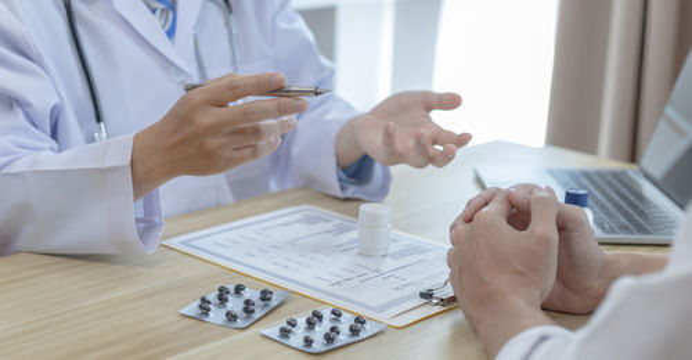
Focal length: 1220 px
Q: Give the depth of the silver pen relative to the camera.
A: 108 centimetres
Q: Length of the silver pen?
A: 13 centimetres
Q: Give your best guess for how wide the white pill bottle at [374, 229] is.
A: 3 centimetres
